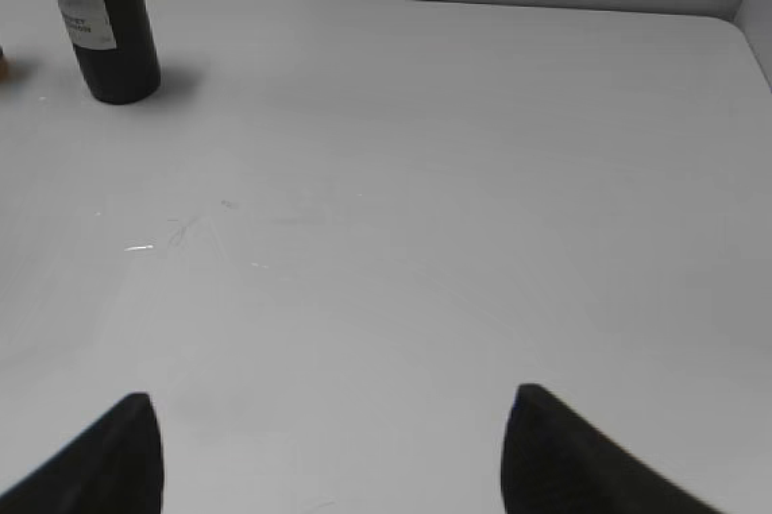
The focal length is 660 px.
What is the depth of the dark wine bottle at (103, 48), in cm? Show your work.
Real size ~ 5.6 cm
Edge pixels: (77, 55), (152, 38)
Size in the image = sqrt((152 - 77)**2 + (55 - 38)**2) = 77 px
Depth = focal length * real size / size in the image = 660 * 5.6 / 77 = 48.0 cm
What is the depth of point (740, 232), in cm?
43.4
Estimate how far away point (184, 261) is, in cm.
42.2
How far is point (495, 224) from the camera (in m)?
0.441
